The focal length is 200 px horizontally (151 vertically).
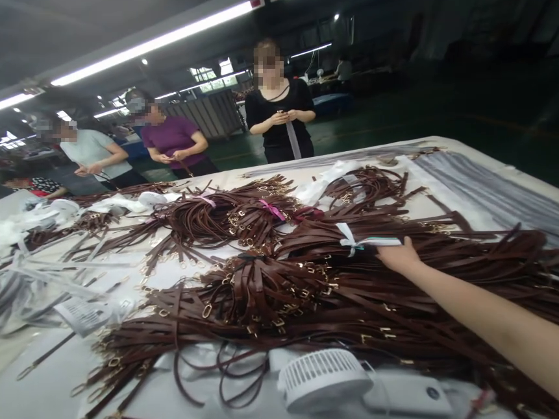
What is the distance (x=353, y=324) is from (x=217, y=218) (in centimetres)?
83.2

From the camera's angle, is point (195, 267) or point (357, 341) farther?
point (195, 267)

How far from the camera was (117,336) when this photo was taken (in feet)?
1.996

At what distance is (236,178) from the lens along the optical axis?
5.284 ft

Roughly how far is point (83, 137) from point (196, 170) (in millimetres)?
1102

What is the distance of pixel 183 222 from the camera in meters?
0.988

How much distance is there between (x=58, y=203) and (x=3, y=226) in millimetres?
443

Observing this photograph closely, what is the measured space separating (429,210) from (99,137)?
2551mm

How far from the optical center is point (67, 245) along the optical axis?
122.4 centimetres

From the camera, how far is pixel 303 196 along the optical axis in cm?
114.3

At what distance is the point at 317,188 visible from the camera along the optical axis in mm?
1156

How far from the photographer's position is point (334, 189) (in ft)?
3.638

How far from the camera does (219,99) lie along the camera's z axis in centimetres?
586.0

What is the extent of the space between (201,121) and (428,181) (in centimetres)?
663.3

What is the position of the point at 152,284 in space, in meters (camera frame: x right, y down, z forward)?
(-0.539, 0.426, 0.800)

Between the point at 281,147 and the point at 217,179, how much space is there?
61.3 centimetres

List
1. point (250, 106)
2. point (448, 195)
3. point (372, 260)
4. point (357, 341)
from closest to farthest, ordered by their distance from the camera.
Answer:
1. point (357, 341)
2. point (372, 260)
3. point (448, 195)
4. point (250, 106)

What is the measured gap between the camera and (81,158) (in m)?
1.670

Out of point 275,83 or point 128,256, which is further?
point 275,83

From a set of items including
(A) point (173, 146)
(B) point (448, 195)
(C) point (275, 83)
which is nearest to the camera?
(B) point (448, 195)

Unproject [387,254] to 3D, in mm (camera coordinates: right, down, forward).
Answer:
(279, 159, 573)

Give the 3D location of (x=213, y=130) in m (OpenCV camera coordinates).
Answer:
(-1.944, -3.031, 5.834)
